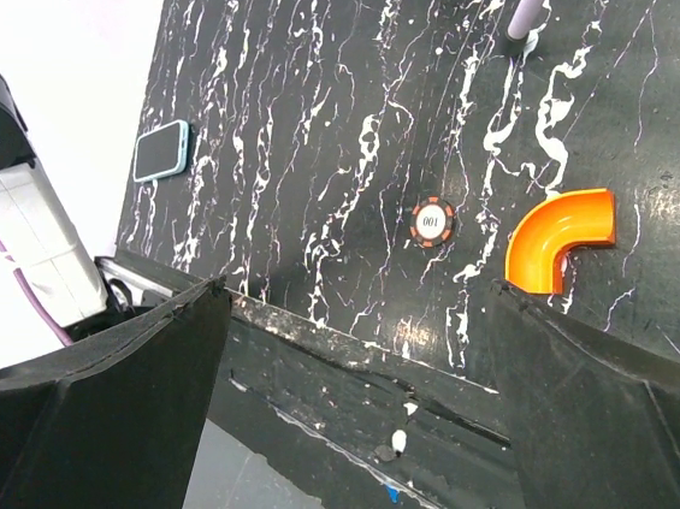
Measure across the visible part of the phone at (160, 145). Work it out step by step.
Physical size ≈ 8.0 cm
Edge pixels: (160, 126), (160, 177)
Apparent size = 177 - 126 = 51 px
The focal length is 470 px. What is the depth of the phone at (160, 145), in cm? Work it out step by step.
Distance = focal length × physical size / apparent size = 470 × 8.0 / 51 = 73.7 cm
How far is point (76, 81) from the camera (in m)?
0.768
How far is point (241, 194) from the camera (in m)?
0.565
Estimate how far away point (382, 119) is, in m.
0.431
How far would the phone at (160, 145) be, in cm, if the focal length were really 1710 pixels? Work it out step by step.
Distance = focal length × physical size / apparent size = 1710 × 8.0 / 51 = 268.2 cm
